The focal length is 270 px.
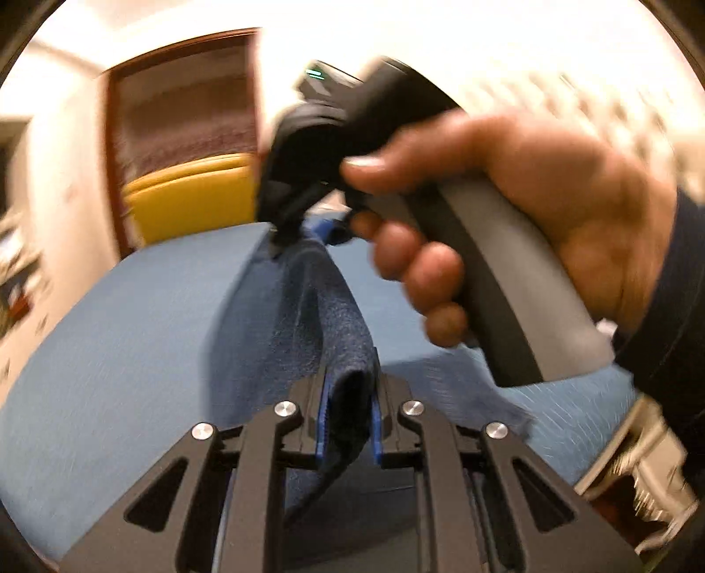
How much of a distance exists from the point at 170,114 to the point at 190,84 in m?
0.42

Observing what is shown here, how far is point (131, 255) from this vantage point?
1112mm

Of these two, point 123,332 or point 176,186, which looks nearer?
point 123,332

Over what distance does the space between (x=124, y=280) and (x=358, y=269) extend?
93.5 cm

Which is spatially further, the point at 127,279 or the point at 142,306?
the point at 127,279

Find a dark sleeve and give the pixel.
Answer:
[679,309]

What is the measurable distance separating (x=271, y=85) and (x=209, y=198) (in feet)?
3.84

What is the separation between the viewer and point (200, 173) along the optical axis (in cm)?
126.4

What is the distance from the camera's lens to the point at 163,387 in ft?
1.17

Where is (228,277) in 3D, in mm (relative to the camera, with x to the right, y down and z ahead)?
(-367, -34, 746)

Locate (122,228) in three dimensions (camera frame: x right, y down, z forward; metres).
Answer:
(-2.260, -0.591, 1.917)

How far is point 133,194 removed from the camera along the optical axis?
1141mm

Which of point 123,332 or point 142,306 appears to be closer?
point 123,332

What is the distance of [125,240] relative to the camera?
1975 mm

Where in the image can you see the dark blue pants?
(309, 318)

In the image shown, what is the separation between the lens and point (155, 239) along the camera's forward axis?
1378mm

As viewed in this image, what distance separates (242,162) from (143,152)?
2.30 meters

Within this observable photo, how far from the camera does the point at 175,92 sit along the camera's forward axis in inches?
79.68

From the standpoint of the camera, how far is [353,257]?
0.81 metres
